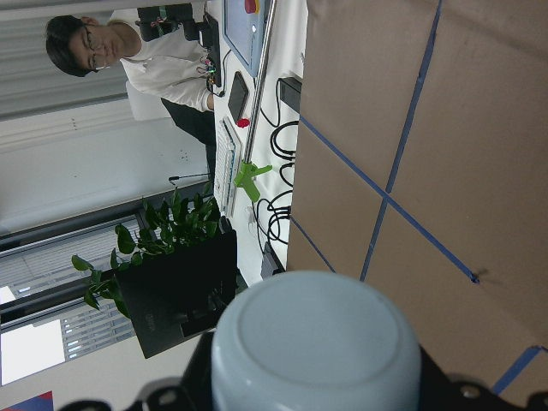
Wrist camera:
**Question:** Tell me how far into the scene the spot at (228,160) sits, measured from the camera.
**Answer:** From the look of it, the spot at (228,160) is 1.278 m from the camera.

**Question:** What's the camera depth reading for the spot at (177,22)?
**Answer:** The depth of the spot at (177,22) is 1.141 m.

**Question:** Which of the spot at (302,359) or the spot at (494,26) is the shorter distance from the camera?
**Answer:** When the spot at (302,359) and the spot at (494,26) are compared by distance to the camera, the closer is the spot at (302,359).

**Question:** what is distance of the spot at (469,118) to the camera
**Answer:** Seen from the camera, the spot at (469,118) lies at a depth of 0.393 m.

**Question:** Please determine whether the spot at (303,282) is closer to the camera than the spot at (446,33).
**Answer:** yes

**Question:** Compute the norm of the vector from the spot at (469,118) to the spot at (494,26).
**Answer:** The straight-line distance between the spot at (469,118) and the spot at (494,26) is 0.085 m.

